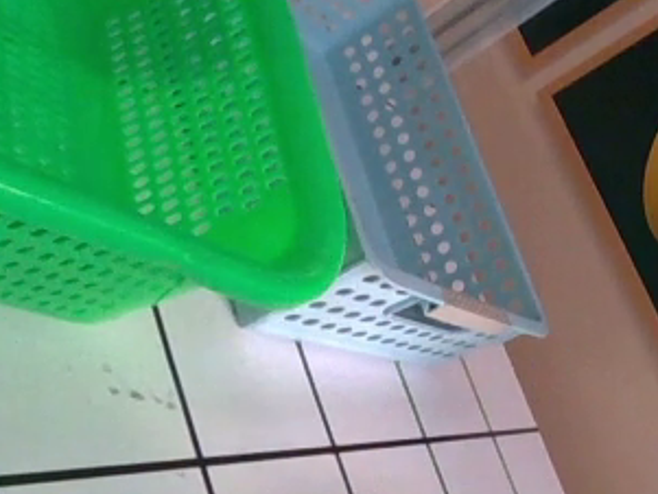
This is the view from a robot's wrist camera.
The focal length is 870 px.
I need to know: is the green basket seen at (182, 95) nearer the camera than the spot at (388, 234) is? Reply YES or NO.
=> YES
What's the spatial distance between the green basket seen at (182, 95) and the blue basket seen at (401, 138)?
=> approx. 0.262 meters
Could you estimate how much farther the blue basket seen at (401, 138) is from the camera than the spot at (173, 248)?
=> approx. 0.382 meters
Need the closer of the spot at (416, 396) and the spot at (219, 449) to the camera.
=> the spot at (219, 449)
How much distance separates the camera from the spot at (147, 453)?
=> approx. 0.329 meters
